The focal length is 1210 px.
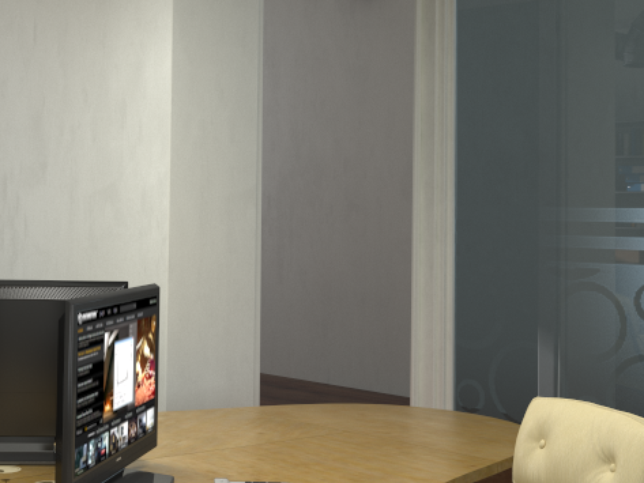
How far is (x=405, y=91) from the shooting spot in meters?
10.5

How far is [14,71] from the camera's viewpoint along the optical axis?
6243 mm

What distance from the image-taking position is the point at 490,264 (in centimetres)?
646

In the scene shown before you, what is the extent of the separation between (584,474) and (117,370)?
49.4 inches

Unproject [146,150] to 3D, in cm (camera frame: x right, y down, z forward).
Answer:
(-80, -42, 547)

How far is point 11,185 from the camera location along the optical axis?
20.5ft

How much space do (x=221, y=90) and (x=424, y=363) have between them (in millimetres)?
2003

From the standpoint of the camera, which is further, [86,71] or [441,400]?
[441,400]

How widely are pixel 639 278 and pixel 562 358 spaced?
571 mm

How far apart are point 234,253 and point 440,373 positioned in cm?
154

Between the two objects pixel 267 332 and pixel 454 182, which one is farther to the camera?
pixel 267 332

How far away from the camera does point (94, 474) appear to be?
10.4 feet

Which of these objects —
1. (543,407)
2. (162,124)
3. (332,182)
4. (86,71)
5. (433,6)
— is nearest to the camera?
(543,407)

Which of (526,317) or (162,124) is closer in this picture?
(162,124)

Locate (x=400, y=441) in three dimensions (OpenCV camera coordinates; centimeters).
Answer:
(26, 69, 431)

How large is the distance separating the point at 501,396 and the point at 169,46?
2531mm

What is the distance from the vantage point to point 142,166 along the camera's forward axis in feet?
18.0

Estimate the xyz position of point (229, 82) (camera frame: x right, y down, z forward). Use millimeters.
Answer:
(-434, -745, 5610)

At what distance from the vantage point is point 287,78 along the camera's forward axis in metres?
11.4

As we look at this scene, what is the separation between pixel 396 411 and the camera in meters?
4.95

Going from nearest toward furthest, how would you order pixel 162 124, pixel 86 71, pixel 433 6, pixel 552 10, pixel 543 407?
pixel 543 407
pixel 162 124
pixel 86 71
pixel 552 10
pixel 433 6

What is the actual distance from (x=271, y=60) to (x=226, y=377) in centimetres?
639

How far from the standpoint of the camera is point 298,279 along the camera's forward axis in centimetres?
1135
